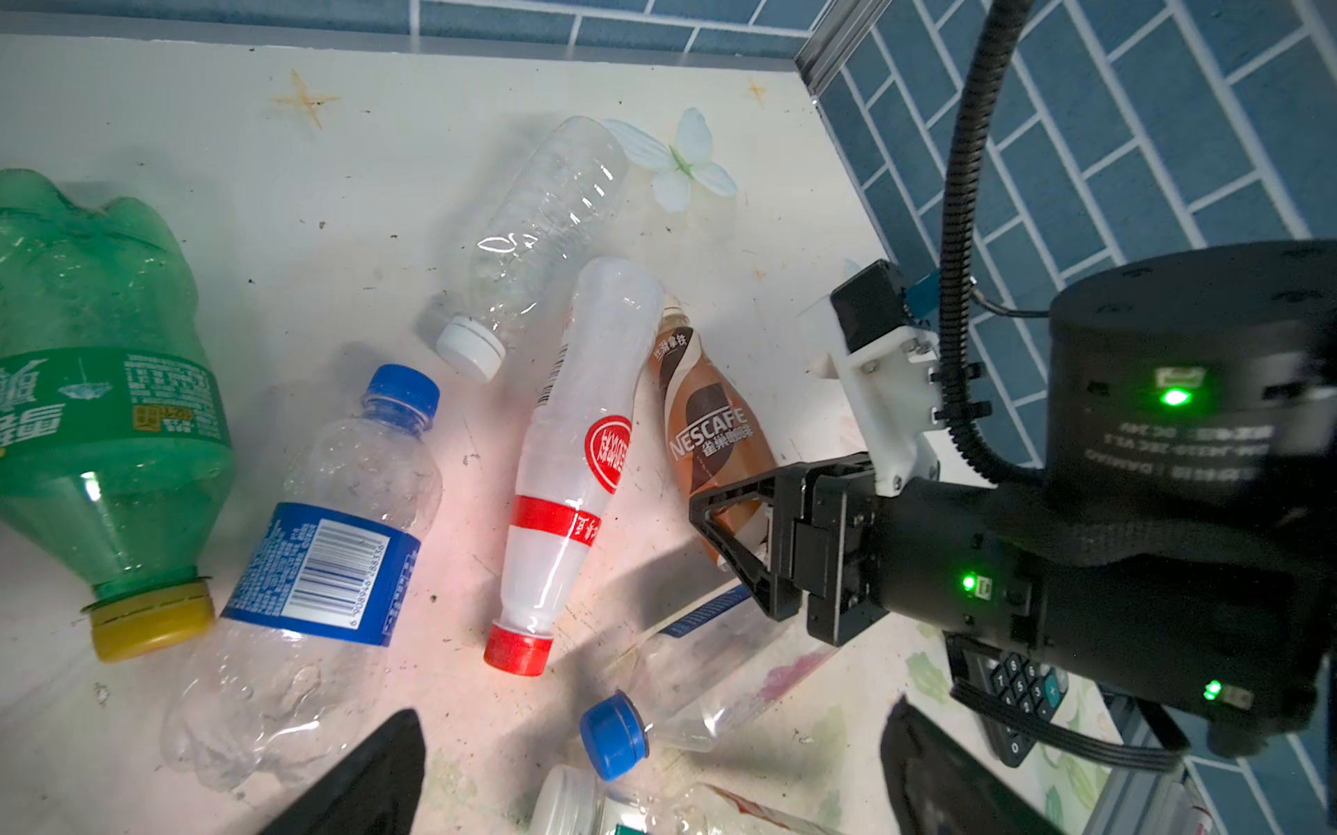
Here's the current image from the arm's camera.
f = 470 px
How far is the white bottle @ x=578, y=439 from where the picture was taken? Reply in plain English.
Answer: The range from the camera to the white bottle @ x=578, y=439 is 0.232 metres.
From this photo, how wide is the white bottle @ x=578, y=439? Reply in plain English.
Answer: To fit around the white bottle @ x=578, y=439, the fingers should spread 0.051 metres.
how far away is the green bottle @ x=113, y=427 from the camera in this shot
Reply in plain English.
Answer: Relative to the camera, the green bottle @ x=113, y=427 sits at a depth of 0.154 metres.
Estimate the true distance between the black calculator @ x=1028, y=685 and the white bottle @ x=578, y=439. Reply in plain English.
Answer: The black calculator @ x=1028, y=685 and the white bottle @ x=578, y=439 sit about 0.419 metres from each other.
